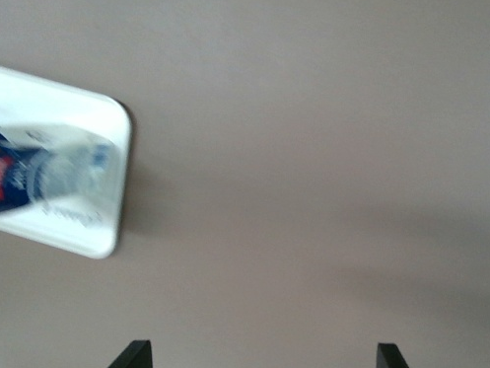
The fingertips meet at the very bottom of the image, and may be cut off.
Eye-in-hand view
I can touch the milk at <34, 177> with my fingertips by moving 25.0 cm to the left, 7.1 cm up and 23.2 cm forward.
